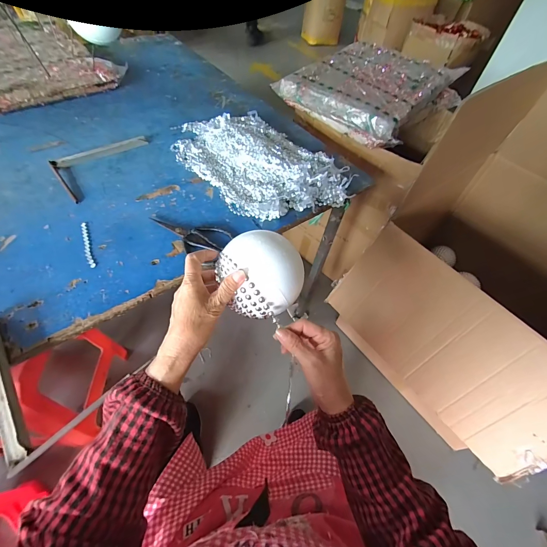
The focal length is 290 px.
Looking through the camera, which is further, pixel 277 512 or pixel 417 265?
pixel 417 265

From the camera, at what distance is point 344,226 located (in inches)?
45.10

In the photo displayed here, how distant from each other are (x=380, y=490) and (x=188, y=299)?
0.924 ft

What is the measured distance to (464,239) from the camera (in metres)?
1.304

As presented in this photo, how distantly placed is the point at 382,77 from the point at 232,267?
913 millimetres

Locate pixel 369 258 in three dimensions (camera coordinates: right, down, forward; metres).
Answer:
(0.273, -0.043, 0.828)

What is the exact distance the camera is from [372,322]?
2.788 feet

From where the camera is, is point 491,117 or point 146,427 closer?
point 146,427

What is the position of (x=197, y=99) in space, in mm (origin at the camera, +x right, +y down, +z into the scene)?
(-249, -575, 965)

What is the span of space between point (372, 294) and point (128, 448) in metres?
0.716

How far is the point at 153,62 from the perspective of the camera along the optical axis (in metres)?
1.125

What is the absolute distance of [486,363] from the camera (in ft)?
2.296

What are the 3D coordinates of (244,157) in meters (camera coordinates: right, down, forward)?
(-0.070, -0.283, 0.715)

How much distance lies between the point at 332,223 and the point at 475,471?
3.226 feet

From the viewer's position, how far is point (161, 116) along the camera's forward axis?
2.885 ft

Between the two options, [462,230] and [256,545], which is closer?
[256,545]

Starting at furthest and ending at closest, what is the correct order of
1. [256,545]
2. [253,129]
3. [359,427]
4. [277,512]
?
1. [253,129]
2. [277,512]
3. [359,427]
4. [256,545]

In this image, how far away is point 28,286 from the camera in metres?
0.490

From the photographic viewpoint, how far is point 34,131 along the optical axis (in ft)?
2.583

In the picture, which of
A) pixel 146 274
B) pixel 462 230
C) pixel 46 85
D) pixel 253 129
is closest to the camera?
pixel 146 274

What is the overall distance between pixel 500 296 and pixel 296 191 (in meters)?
1.172

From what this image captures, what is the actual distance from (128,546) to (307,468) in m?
0.347

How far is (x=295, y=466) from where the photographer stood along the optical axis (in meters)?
0.547
